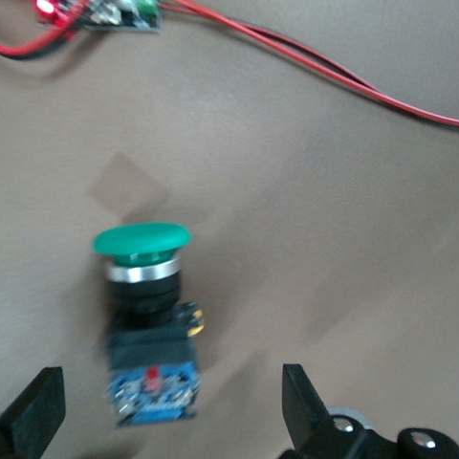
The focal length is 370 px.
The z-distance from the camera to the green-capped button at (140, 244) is 5.5 in.
